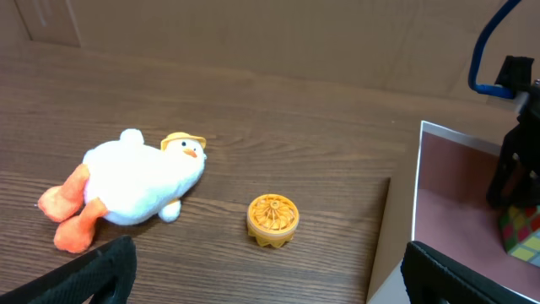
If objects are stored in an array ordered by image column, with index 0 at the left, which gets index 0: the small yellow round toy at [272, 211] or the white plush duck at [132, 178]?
the white plush duck

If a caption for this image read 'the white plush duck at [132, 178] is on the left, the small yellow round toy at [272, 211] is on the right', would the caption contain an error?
no

